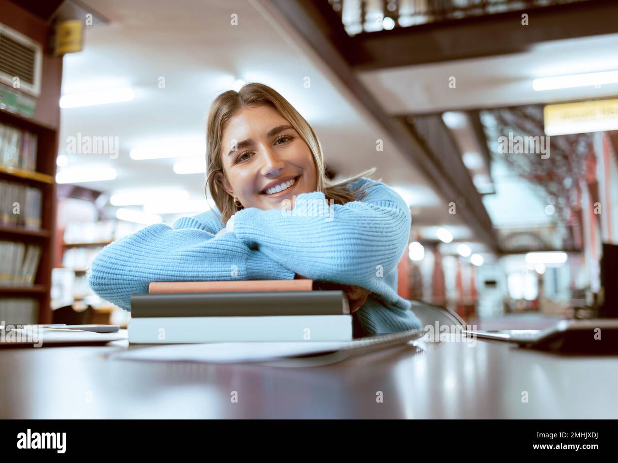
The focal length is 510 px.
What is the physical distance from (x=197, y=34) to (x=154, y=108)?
172 centimetres

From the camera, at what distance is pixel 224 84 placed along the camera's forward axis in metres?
5.01

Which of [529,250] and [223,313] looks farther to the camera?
[529,250]

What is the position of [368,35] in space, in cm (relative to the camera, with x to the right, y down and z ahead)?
(55, -179, 463)

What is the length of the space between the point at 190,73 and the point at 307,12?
1.40 metres

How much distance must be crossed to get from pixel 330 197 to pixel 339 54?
3.75 m

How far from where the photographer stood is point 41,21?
11.6ft

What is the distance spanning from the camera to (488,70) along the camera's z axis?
483cm

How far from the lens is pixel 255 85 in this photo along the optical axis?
1093 millimetres

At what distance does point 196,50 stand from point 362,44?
1489 millimetres

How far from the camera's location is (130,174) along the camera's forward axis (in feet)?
27.5

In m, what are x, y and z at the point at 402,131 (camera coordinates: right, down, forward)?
(1.24, -1.32, 6.72)

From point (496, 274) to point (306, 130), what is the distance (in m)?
25.3

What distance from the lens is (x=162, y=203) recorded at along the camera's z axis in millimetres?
10359

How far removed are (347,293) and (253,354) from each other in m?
0.29

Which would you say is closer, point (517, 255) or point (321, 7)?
point (321, 7)

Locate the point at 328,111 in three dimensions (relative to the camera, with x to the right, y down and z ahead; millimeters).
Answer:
(213, -1341, 5637)

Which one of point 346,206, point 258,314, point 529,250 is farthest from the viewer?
point 529,250

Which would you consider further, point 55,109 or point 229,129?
point 55,109

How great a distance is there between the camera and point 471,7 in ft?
14.3

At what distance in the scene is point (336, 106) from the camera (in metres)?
5.48

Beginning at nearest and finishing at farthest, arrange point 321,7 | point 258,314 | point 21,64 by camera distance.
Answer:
point 258,314 < point 21,64 < point 321,7

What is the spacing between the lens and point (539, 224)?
79.2 ft
